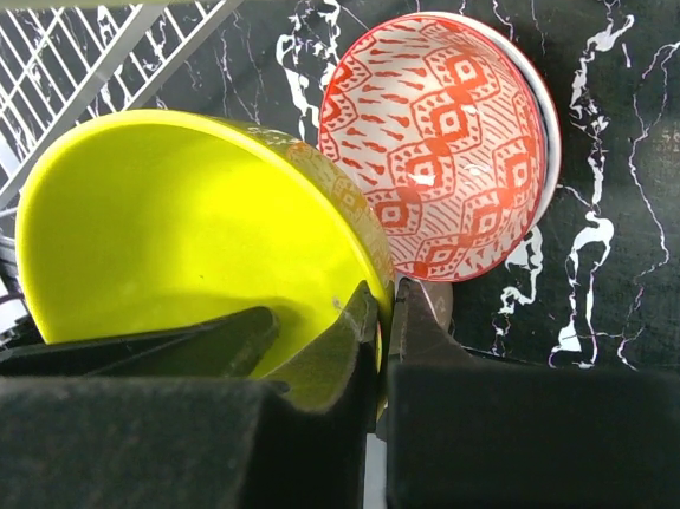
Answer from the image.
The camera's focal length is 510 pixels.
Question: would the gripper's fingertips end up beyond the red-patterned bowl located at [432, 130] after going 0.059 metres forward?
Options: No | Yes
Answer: No

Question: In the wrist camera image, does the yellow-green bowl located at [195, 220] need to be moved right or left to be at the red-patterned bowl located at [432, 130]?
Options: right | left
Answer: right

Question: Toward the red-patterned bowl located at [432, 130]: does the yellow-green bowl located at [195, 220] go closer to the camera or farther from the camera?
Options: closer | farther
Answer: farther

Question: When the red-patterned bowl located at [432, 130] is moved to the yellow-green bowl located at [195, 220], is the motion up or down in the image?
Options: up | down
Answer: down

